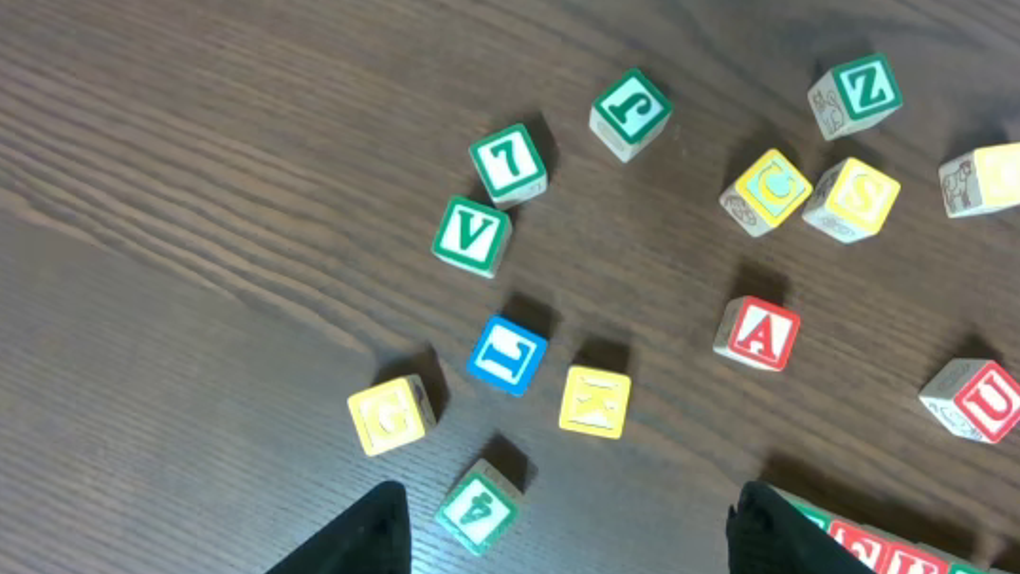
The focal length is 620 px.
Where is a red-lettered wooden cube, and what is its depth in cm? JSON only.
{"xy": [757, 334], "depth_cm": 29.9}
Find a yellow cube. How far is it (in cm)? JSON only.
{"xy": [596, 387], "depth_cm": 29.5}
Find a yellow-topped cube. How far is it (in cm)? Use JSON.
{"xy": [770, 192], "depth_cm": 30.3}
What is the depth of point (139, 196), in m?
0.329
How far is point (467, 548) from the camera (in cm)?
31.8
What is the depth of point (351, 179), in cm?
33.2
